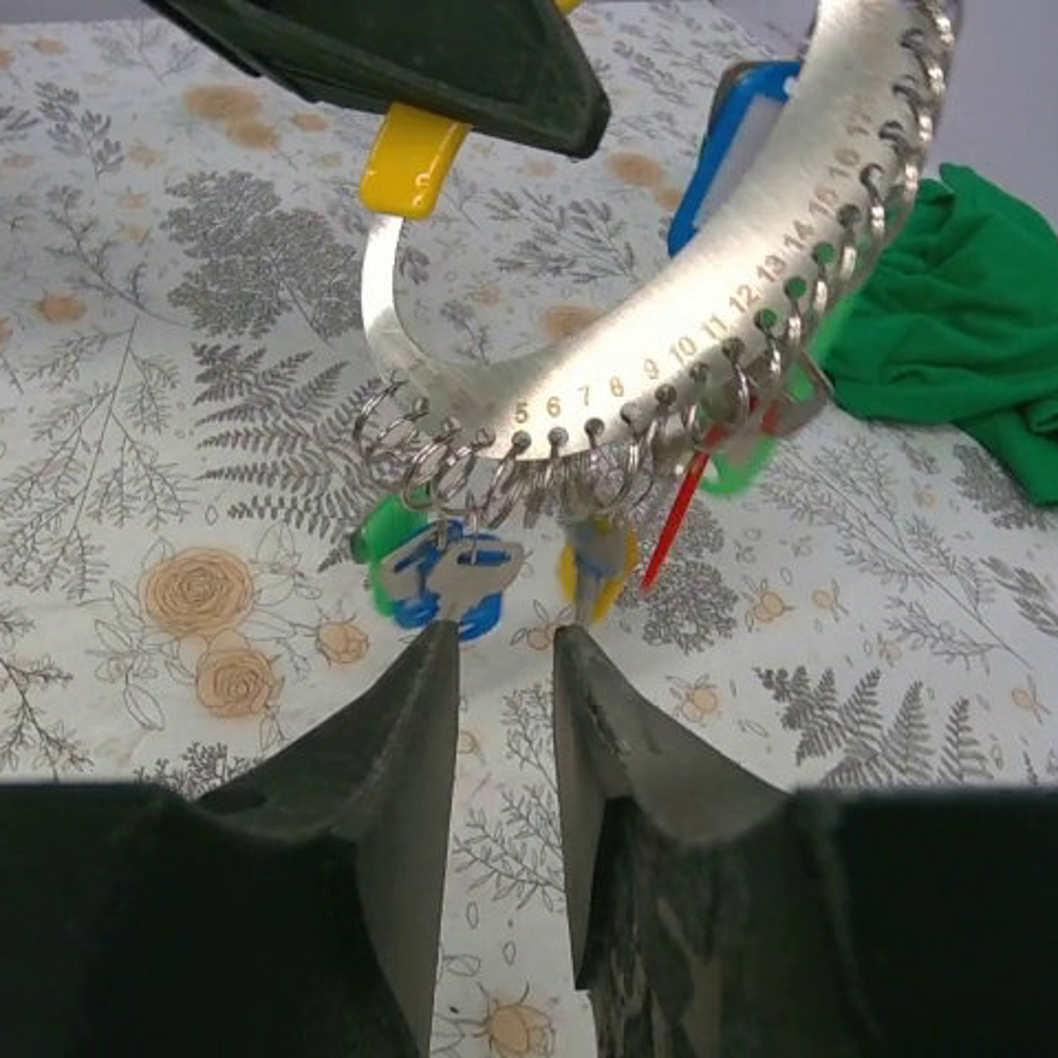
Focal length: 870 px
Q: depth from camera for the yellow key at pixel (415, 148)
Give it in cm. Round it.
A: 18 cm
